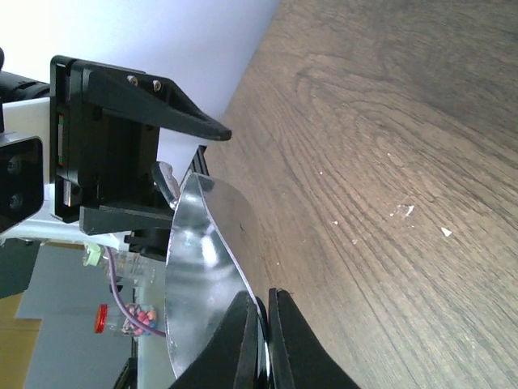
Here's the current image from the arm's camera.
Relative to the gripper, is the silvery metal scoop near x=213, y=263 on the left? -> Yes
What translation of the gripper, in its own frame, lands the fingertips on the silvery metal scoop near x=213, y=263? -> 2.5cm left; 3.1cm down; 6.2cm forward
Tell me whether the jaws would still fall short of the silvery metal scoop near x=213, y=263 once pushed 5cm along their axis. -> Yes
